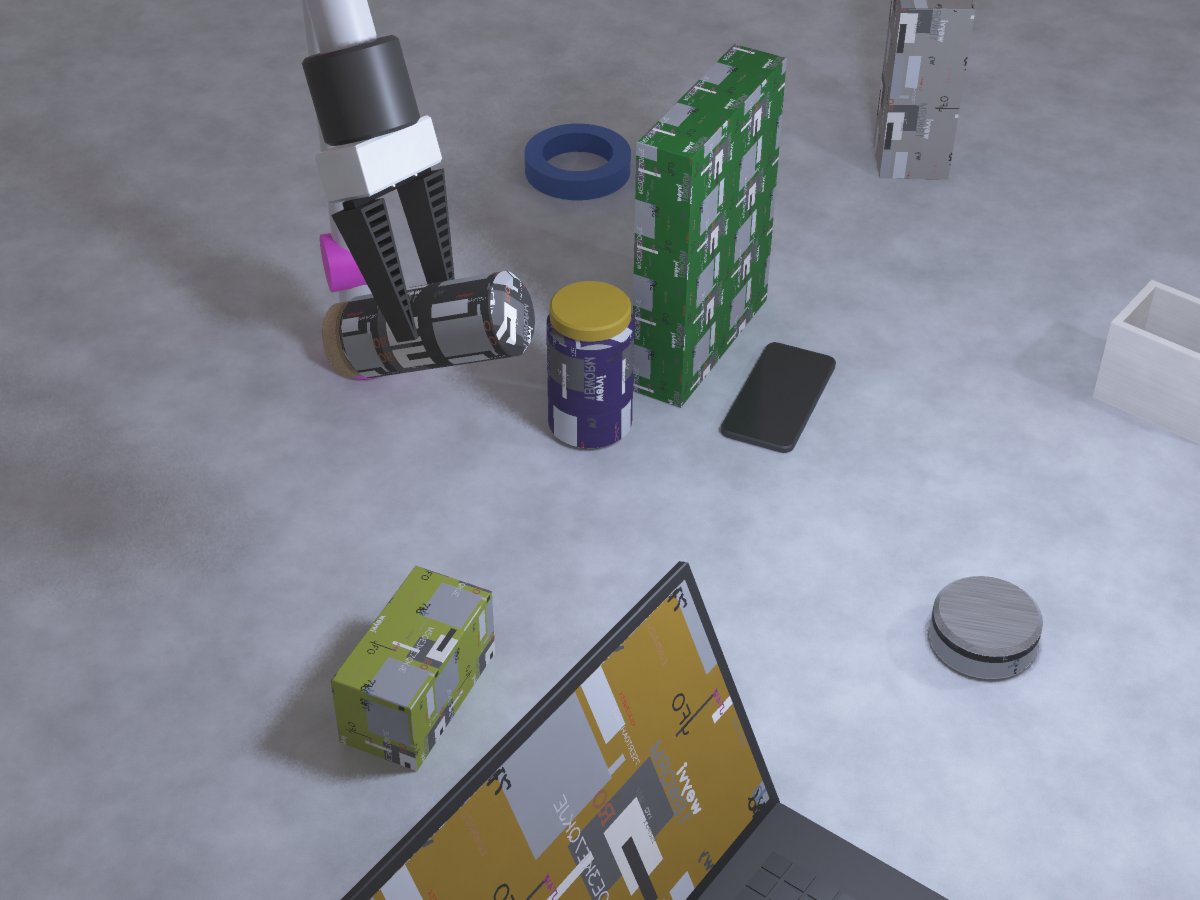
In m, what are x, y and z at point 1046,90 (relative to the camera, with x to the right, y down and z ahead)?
(0.515, -0.414, 2.048)

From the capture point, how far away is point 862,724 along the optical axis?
1349 millimetres

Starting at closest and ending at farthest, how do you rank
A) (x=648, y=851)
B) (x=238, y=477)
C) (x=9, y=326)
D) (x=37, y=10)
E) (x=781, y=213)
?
(x=648, y=851), (x=238, y=477), (x=9, y=326), (x=781, y=213), (x=37, y=10)

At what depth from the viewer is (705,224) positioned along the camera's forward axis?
1.523 m

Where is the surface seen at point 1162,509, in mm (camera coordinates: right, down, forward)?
(483, 51, 1527)

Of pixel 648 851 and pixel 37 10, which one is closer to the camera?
pixel 648 851

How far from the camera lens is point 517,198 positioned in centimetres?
187.7

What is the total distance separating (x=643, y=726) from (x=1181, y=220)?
99.0 centimetres

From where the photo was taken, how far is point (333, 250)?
1.568 meters

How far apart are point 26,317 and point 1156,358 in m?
1.059

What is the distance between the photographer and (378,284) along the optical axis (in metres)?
1.218

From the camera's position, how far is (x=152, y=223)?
6.036 feet

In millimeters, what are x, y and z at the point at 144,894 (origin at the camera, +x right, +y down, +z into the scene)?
(-316, 309, 1233)

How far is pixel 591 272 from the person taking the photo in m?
1.780

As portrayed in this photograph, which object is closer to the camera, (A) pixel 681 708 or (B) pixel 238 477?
(A) pixel 681 708

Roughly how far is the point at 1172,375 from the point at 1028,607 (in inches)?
12.19

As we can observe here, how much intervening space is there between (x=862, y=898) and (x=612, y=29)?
1.249 m

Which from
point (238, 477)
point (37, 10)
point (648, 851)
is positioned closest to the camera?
point (648, 851)

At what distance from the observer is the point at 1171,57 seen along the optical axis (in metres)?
2.106

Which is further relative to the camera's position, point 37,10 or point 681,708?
point 37,10

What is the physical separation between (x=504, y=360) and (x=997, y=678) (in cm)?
56.1

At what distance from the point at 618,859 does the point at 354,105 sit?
1.738 feet

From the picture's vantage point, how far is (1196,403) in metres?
1.569
